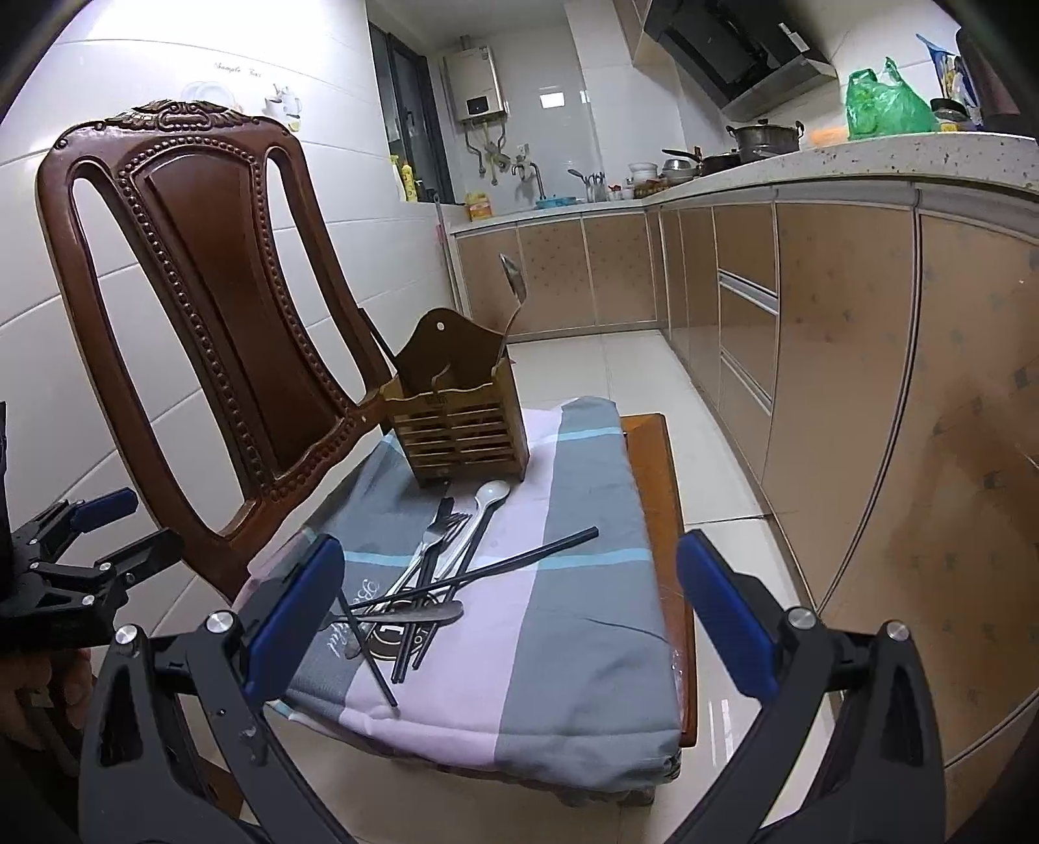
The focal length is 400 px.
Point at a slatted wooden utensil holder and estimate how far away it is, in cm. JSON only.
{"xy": [452, 402], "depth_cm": 42.4}
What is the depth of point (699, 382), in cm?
142.8
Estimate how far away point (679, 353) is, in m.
1.749
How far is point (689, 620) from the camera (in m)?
0.259
